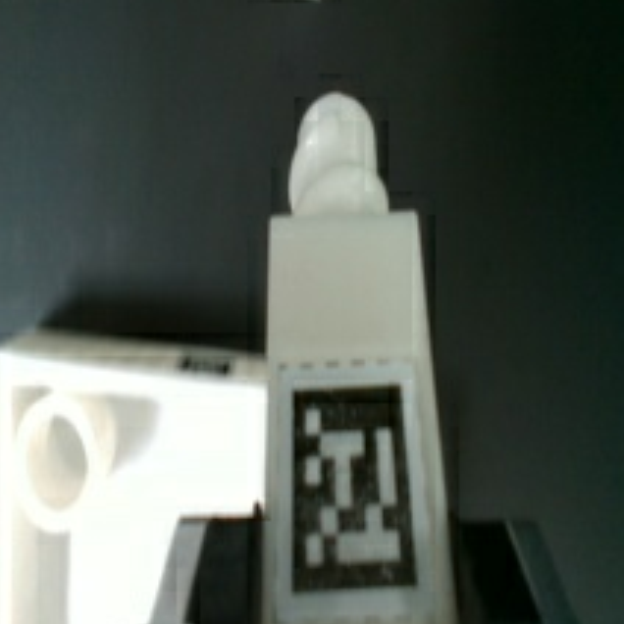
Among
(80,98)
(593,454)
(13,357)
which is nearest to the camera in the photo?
(13,357)

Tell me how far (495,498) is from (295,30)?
0.17m

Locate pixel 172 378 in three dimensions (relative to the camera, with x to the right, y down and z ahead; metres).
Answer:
(-0.057, 0.015, 0.192)

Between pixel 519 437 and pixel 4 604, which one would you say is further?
pixel 519 437

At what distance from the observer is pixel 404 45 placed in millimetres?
219

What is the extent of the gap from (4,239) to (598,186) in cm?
28.5

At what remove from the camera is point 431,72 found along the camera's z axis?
0.725ft

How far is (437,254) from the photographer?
227mm

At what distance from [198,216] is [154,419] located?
0.06 meters

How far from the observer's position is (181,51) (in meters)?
0.21

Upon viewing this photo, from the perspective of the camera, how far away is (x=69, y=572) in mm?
226

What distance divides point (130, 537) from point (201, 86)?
0.12 metres

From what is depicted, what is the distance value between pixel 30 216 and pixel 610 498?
0.30 metres

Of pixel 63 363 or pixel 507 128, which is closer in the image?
pixel 63 363

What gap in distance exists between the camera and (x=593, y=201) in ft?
0.76

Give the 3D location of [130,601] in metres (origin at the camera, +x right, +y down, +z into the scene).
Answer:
(-0.087, 0.079, 0.229)

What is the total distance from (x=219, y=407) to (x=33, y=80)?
11.7cm

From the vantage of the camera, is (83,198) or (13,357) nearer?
(13,357)

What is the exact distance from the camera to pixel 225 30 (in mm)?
214

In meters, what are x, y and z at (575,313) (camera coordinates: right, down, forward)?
(0.134, 0.000, 0.234)

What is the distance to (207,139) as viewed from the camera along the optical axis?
21.7 cm

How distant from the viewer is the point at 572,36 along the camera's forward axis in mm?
225

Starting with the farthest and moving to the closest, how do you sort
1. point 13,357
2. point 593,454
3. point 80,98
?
point 593,454, point 80,98, point 13,357
